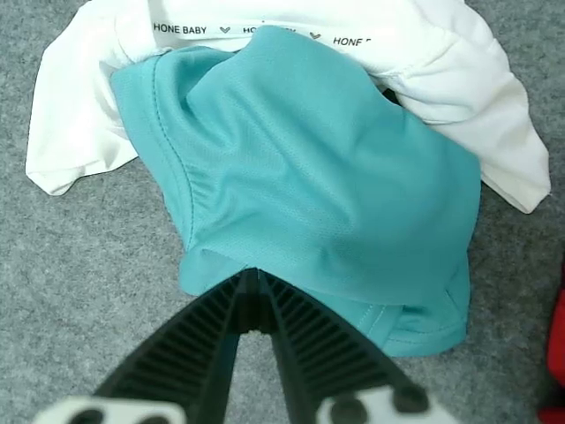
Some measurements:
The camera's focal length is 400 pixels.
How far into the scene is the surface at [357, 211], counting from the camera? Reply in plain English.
In this image, the depth of the surface at [357, 211] is roughly 17.2 cm.
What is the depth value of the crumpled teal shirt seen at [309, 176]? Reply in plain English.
From where the picture was taken, the crumpled teal shirt seen at [309, 176] is about 16.9 cm away.
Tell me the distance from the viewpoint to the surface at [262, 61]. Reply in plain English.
Judging by eye, the surface at [262, 61] is 16.7 cm from the camera.
